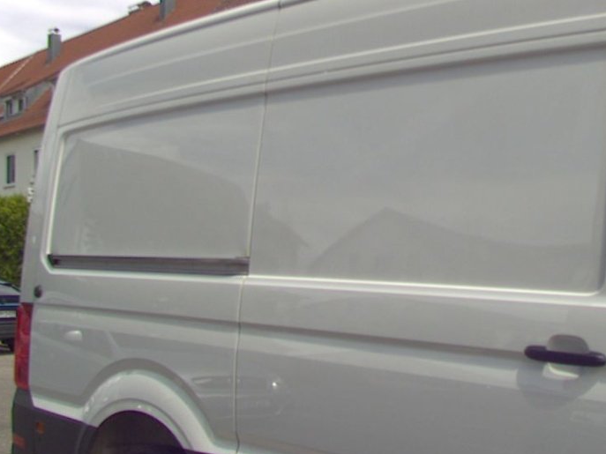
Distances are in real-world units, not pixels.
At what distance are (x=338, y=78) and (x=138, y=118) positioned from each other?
1.20m

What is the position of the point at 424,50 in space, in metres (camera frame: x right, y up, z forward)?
(0.42, 0.58, 2.96)

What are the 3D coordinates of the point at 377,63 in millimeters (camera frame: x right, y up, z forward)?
(264, 558, 3077)

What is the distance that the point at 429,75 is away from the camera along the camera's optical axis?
116 inches

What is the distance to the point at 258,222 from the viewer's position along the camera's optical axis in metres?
3.39

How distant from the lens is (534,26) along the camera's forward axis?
2669mm

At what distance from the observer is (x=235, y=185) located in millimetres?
3520

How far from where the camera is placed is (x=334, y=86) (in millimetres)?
3218

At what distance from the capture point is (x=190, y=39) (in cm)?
386

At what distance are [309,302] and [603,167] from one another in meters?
1.14

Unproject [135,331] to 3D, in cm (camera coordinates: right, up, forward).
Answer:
(-71, -43, 381)

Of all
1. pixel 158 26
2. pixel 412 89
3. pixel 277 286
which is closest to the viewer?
pixel 412 89

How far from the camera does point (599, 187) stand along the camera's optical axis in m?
2.43

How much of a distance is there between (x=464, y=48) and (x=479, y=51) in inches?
2.4

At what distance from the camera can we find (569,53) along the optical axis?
2.58 m

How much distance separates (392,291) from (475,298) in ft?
1.08

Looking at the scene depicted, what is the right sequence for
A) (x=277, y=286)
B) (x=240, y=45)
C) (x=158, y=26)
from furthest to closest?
1. (x=158, y=26)
2. (x=240, y=45)
3. (x=277, y=286)

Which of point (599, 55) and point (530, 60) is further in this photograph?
point (530, 60)

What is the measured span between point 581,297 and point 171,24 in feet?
7.76

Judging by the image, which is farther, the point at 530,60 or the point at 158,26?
the point at 158,26

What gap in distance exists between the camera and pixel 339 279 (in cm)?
304

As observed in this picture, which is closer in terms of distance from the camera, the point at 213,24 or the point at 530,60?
the point at 530,60

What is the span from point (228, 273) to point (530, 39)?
4.81ft
